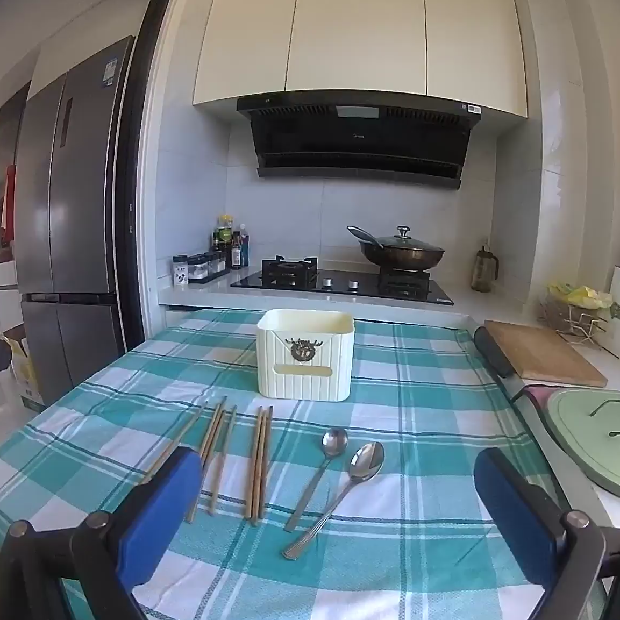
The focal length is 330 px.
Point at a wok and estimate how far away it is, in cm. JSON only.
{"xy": [400, 251], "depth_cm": 105.4}
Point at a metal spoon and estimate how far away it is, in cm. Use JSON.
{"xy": [367, 462], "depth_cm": 40.3}
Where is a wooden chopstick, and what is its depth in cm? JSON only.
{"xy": [218, 475], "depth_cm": 37.8}
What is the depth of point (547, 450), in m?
0.397
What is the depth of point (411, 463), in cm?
42.4
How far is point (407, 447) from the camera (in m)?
0.459
